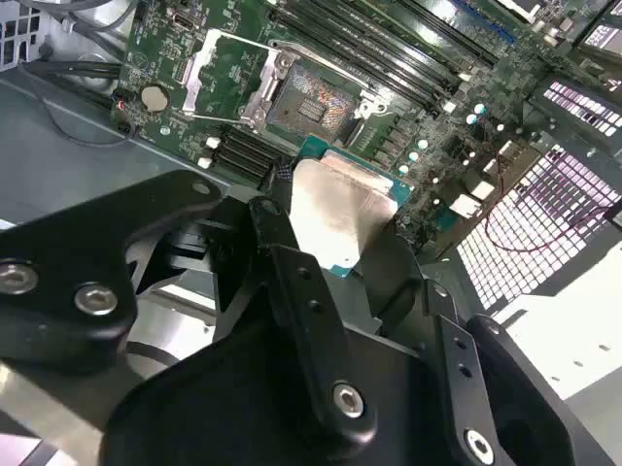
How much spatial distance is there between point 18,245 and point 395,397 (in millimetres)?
72

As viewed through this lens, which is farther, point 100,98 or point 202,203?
point 100,98

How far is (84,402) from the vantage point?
0.05m

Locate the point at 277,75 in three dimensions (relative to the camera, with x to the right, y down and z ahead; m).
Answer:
(-0.024, -0.117, 0.288)

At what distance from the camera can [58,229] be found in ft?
0.23

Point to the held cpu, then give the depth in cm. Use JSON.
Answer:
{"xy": [334, 209], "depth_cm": 14.9}

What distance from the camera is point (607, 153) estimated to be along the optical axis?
0.22 metres

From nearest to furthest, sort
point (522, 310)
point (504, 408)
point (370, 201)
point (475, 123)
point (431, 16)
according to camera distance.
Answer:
point (504, 408)
point (370, 201)
point (522, 310)
point (431, 16)
point (475, 123)

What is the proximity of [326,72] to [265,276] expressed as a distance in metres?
0.24

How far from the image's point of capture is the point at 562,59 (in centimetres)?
22.0

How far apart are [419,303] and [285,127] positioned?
0.771ft

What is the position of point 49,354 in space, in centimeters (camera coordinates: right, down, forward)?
(-3.8, 1.8, 5.5)

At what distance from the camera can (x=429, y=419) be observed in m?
0.07

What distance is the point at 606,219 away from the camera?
219 mm

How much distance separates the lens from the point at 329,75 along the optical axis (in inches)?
11.40

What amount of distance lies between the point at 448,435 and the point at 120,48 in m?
0.34

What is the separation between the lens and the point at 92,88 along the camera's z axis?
1.039 feet

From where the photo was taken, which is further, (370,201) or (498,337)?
(370,201)
